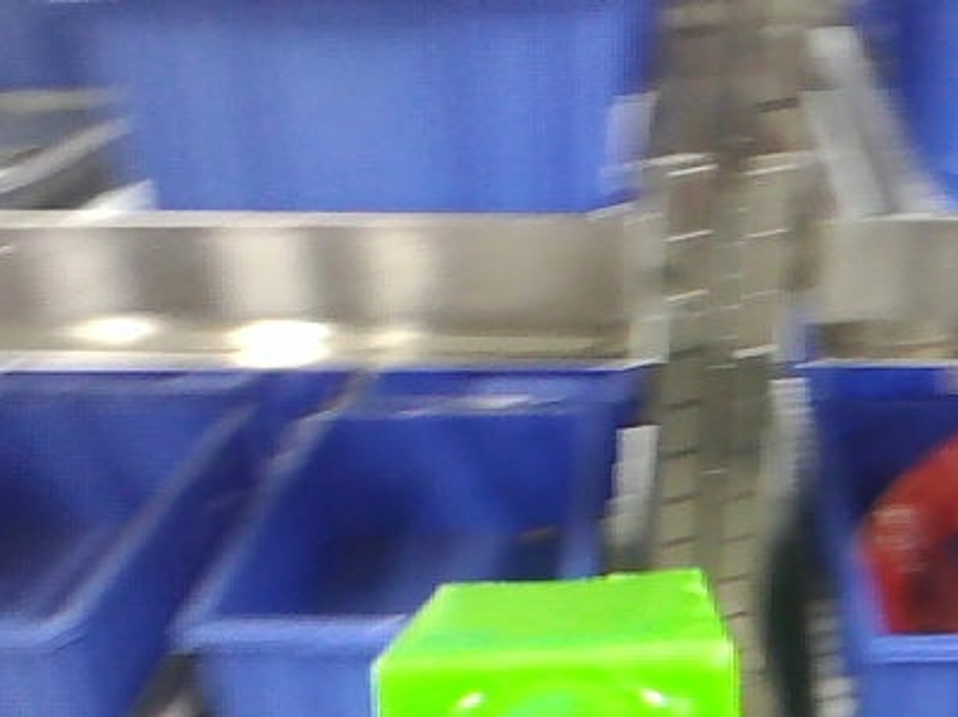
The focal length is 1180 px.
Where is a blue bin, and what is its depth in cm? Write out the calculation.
Location: (390, 503)
Edge pixels: (205, 697), (562, 412)
Span in pixels = √((562 - 205)² + (697 - 412)²) = 457 px
True span ≈ 39.0 cm
Depth = focal length · true span / span in pixels = 1180 · 39.0 / 457 = 100.7 cm
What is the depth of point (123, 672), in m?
1.05
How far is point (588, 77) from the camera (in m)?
0.73
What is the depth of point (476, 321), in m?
0.80
